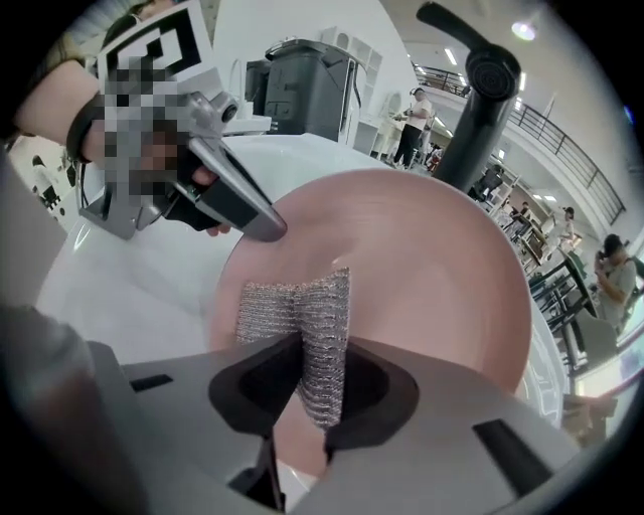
(1) Pixel (379, 137) or pixel (353, 153): which one is farther away from the camera?
Solution: pixel (379, 137)
(2) What's the z-distance of pixel (362, 137) from the camera?
Solution: 80.4 in
(3) Say how far pixel (362, 137) is from pixel (262, 143).
Solution: 104.9 in
(4) How far into the scene is pixel (262, 143), counting from the camera?
Solution: 9.5 in
(5) Say the depth of pixel (270, 155).
Solution: 9.0 in
